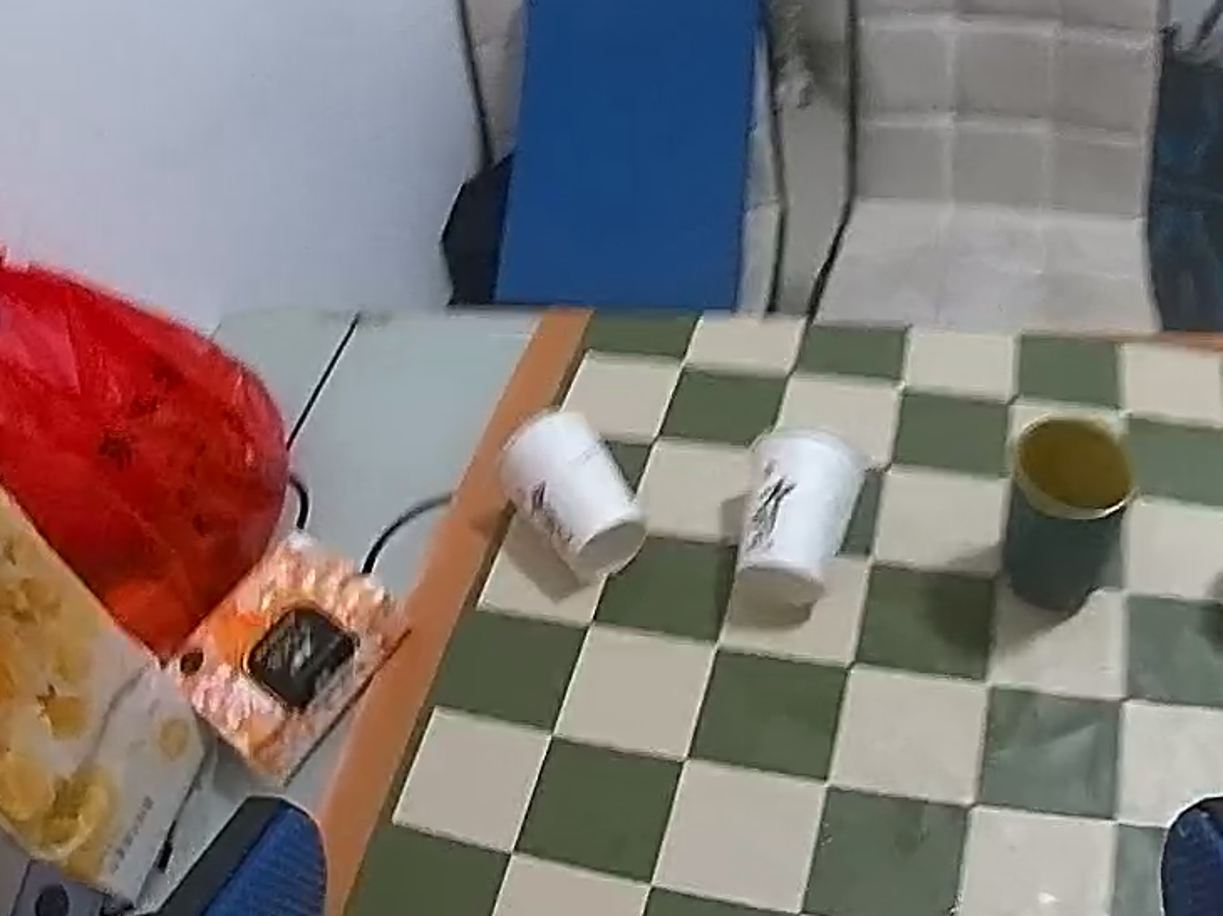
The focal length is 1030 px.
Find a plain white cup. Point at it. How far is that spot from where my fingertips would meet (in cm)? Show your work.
Where the fingertips would meet: pixel (737, 771), depth ≈ 13.1 cm
Plain white cup: pixel (558, 474), depth ≈ 61.9 cm
Forward = object depth - fingertip depth = 61.9 - 13.1 = 48.8 cm
Right of the fingertips ≈ -10.9 cm
Down from the fingertips ≈ -5.2 cm
Straight-line distance = √(forward² + right² + down²) = √(48.8² + (-10.9)² + (-5.2)²) = 50.3 cm
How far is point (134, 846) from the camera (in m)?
0.51
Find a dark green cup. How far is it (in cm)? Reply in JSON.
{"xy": [1069, 466], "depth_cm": 56.0}
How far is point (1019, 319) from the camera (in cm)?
118.5
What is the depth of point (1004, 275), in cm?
124.1
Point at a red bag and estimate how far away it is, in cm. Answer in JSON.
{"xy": [129, 436], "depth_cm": 57.0}
